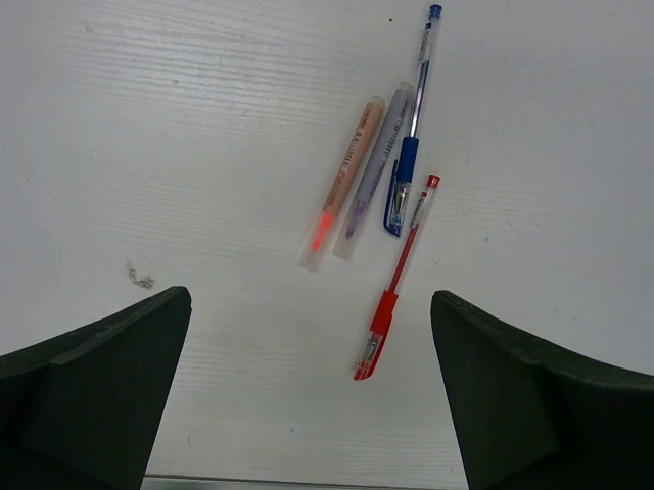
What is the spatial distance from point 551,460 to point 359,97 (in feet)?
0.757

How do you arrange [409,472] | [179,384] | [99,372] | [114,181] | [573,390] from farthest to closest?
1. [409,472]
2. [179,384]
3. [114,181]
4. [99,372]
5. [573,390]

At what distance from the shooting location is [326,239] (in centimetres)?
26.6

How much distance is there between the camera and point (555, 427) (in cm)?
7.0

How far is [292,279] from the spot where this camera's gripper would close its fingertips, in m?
0.119

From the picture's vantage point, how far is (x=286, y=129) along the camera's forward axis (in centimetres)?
25.5

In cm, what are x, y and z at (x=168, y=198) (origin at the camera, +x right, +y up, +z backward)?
(-9.9, 3.4, -25.4)

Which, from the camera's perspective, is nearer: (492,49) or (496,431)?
(496,431)

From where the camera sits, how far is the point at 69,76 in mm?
239

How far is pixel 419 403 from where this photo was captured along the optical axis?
0.942 feet

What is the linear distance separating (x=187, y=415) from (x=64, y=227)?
5.84 inches

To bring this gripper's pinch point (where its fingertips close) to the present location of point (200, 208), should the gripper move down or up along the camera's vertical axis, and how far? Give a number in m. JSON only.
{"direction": "up", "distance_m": 0.044}

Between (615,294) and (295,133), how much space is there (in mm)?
258

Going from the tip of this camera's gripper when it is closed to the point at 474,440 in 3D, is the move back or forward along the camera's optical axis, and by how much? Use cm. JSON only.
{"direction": "back", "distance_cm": 4.2}

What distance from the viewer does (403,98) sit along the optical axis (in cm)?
25.8

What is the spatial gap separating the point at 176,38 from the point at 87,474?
0.240 meters

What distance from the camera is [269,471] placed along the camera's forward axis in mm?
284

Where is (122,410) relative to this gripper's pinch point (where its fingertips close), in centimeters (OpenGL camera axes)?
(-4.6, -2.4, 4.9)

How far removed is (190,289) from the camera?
0.262 meters

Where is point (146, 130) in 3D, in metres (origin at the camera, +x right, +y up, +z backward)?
(-0.110, 0.075, -0.247)

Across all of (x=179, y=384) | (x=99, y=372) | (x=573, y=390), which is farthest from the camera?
(x=179, y=384)

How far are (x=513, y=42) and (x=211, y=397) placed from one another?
0.313 meters

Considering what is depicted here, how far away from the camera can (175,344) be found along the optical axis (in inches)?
5.35

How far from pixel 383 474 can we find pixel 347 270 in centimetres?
15.6

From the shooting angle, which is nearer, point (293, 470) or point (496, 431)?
point (496, 431)

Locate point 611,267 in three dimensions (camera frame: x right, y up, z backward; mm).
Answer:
(210, -12, -287)
